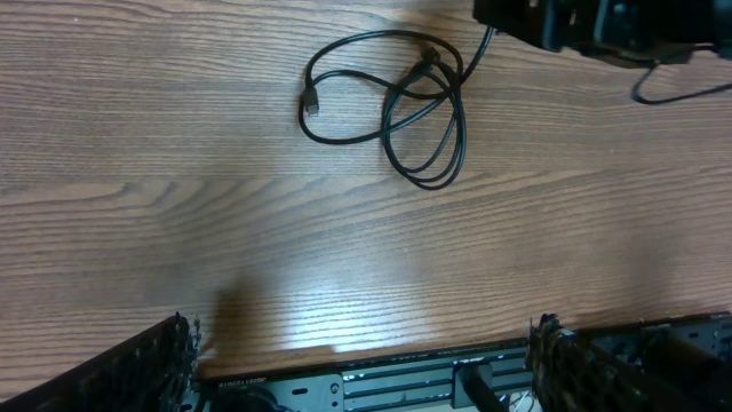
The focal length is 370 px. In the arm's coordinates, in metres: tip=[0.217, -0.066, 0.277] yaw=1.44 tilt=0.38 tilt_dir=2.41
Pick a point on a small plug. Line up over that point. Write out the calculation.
Small plug: at (309, 93)
Going straight down, the gripper lands at: (303, 198)
Offset right in the picture ≈ 0.007 m
Offset up in the picture ≈ 0.101 m
Picture right, in the arm's axes = (cos(yaw), sin(yaw)) = (cos(1.44), sin(1.44)) = (0.130, 0.991)
Picture up, in the arm's axes = (-sin(yaw), cos(yaw)) = (-0.991, 0.130)
Move = offset right × picture right + offset up × picture up = 0.007 × (0.130, 0.991) + 0.101 × (-0.991, 0.130) = (-0.099, 0.020) m
Target = tip + move = (0.217, -0.066) + (-0.099, 0.020) = (0.118, -0.046) m
Distance to move = √((-0.099)² + 0.020²) = 0.101 m
Already lined up (within 0.02 m)? 0.101 ≥ 0.02, so no
